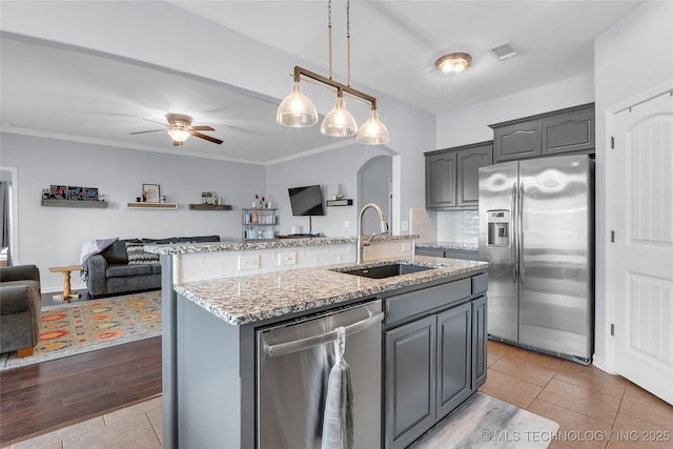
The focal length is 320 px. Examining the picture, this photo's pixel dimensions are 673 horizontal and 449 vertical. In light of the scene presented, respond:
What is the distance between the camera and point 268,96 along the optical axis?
2.70m

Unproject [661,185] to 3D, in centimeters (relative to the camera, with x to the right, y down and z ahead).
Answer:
(222, -27, 217)

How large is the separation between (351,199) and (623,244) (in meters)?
3.95

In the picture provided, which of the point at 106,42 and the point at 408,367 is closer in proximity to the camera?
the point at 408,367

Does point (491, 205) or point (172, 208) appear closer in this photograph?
point (491, 205)

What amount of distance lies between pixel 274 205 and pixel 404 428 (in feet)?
21.6

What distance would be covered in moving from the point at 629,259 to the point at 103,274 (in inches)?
251

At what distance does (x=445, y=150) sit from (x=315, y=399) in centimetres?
365

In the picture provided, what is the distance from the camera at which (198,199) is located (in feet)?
22.9

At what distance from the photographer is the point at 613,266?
8.35 feet

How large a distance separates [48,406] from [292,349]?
2.21m

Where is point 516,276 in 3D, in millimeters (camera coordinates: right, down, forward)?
(1750, 500, 3084)

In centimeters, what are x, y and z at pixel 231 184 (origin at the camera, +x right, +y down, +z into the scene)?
(-246, -94, 747)

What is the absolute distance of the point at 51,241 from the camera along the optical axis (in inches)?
212

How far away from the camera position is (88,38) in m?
1.89

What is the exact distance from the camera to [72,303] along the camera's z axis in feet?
15.2

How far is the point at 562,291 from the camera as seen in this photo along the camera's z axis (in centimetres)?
283

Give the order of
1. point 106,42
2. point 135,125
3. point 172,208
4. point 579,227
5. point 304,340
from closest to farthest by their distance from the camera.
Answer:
point 304,340 → point 106,42 → point 579,227 → point 135,125 → point 172,208

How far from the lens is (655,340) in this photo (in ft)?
7.29

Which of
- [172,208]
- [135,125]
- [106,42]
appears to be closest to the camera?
[106,42]

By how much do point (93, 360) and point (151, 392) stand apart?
97 cm

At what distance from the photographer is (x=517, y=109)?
3826 mm

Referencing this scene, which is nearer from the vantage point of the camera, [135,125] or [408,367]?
[408,367]
